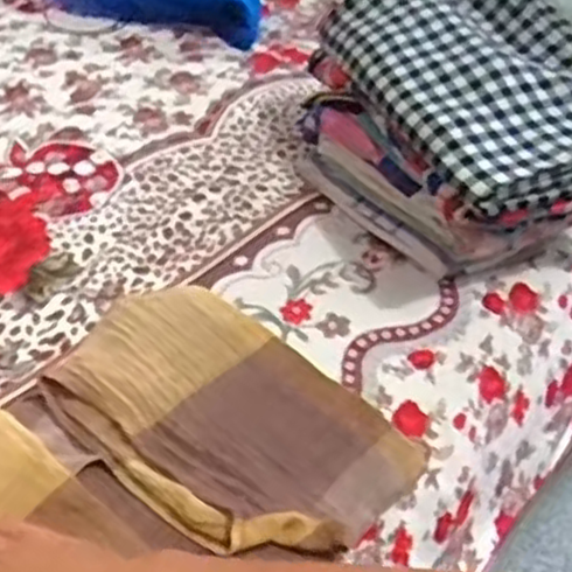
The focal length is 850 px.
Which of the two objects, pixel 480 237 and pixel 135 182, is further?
pixel 135 182

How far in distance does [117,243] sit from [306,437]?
24.0 cm

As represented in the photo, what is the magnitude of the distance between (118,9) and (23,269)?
0.41 m

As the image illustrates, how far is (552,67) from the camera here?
24.40 inches

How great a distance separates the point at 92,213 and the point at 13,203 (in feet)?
0.21

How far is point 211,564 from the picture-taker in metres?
0.38

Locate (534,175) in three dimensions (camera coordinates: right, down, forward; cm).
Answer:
(16.2, -7.2, 54.7)

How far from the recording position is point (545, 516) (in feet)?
3.36

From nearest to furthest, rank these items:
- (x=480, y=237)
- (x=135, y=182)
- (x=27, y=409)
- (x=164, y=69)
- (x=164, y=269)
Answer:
(x=27, y=409), (x=480, y=237), (x=164, y=269), (x=135, y=182), (x=164, y=69)

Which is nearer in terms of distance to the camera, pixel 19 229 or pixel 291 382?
pixel 291 382

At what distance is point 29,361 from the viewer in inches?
22.76

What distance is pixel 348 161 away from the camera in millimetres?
691

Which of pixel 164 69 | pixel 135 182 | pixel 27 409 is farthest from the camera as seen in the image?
pixel 164 69

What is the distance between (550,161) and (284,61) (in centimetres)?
40.4

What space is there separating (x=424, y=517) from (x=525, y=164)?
239 millimetres

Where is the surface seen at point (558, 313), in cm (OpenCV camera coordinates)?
(20.3, 2.0, 62.1)

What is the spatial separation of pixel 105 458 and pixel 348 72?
357 millimetres

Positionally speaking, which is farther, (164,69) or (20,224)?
(164,69)

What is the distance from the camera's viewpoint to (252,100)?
0.82 m

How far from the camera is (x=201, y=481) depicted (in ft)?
1.61

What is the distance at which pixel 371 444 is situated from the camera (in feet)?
1.70

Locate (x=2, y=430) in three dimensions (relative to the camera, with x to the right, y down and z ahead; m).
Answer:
(-0.163, 0.083, 0.499)

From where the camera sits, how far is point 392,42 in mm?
658
